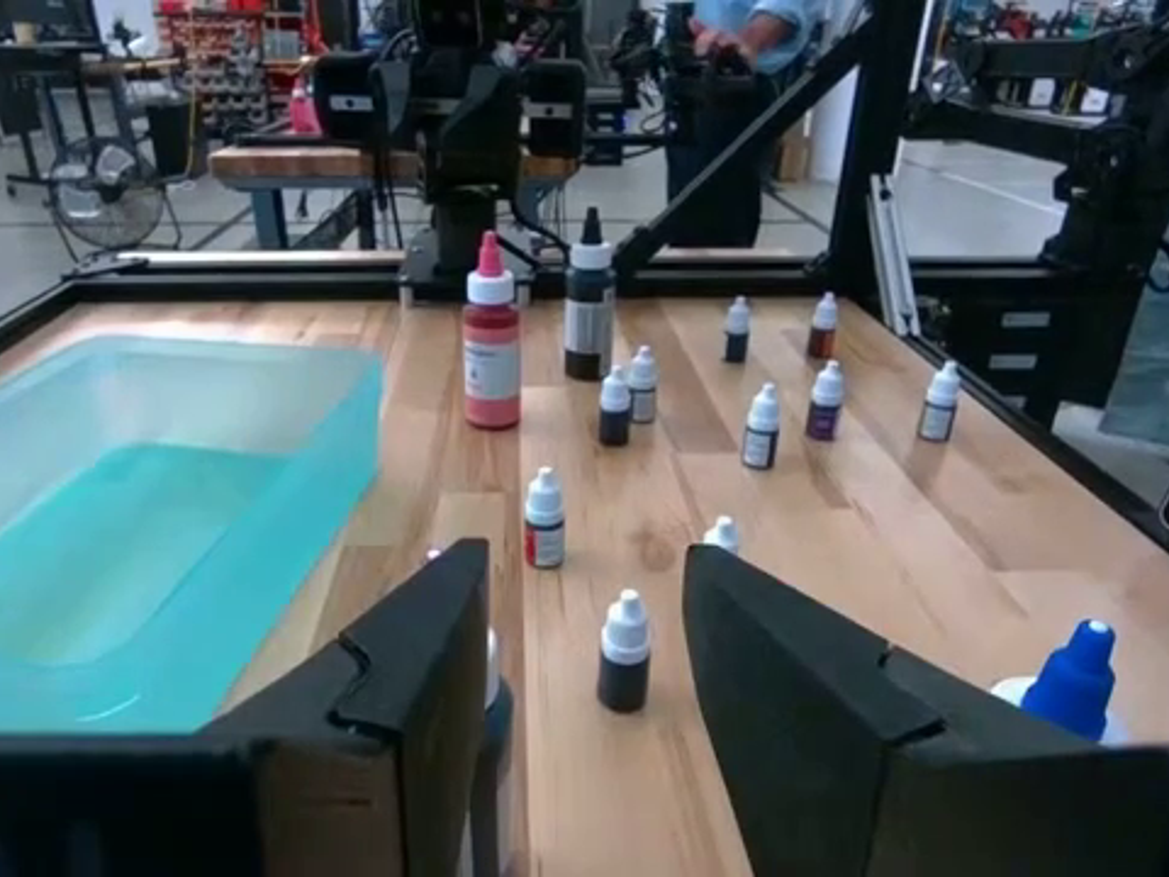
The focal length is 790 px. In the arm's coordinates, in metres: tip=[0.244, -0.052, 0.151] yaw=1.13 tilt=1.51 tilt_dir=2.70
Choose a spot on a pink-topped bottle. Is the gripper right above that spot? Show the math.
Pink-topped bottle: at (493, 381)
Going straight down, the gripper lands: below the image
Offset right in the image ≈ -0.033 m
Offset up in the image ≈ 0.368 m
Image right, in the arm's axes = (cos(yaw), sin(yaw)) = (cos(1.13), sin(1.13)) = (0.427, 0.904)
Image up, in the arm's axes = (-sin(yaw), cos(yaw)) = (-0.904, 0.427)
Move = offset right · image right + offset up · image up = -0.033 · (0.427, 0.904) + 0.368 · (-0.904, 0.427) = (-0.347, 0.127) m
Target = tip + move = (0.244, -0.052) + (-0.347, 0.127) = (-0.103, 0.075) m
Distance to move = √((-0.347)² + 0.127²) = 0.370 m
Lined up (within 0.02 m)? 0.370 ≥ 0.02, so no
